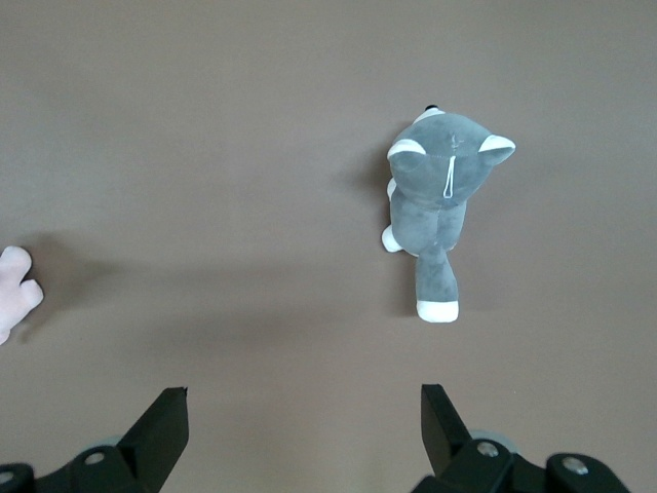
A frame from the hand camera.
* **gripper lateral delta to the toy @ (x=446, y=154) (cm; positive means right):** 13.9
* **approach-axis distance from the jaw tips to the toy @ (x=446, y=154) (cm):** 28.6
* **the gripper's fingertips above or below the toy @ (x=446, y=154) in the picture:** below
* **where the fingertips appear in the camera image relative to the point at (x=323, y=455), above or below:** above
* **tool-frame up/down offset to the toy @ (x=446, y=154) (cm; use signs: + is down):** -13.0
